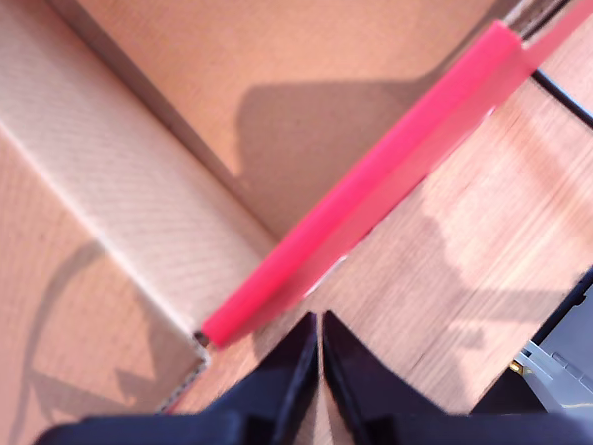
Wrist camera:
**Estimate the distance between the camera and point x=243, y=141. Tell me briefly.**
Somewhere near 21.2 cm.

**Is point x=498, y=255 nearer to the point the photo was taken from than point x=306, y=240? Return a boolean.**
False

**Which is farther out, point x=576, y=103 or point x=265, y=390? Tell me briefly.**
It would be point x=576, y=103.

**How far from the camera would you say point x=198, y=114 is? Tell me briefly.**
21.8 cm, roughly.

